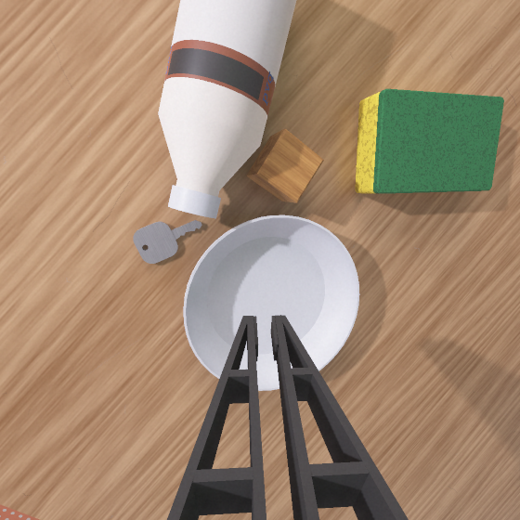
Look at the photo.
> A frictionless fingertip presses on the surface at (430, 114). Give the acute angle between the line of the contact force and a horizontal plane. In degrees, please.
90
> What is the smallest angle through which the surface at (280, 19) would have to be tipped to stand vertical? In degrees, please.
47
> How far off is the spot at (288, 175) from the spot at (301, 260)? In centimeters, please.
8
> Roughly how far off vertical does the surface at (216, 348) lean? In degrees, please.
52
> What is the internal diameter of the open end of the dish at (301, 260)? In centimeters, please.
13
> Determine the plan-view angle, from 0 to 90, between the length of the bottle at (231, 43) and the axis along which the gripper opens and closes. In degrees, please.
75
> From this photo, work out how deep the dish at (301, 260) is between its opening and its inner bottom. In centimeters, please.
2
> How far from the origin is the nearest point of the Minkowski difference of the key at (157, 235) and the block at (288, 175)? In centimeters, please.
5
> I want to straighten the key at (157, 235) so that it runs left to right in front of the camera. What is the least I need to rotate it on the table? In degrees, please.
22
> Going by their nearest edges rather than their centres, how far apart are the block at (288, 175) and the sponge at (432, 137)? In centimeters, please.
4
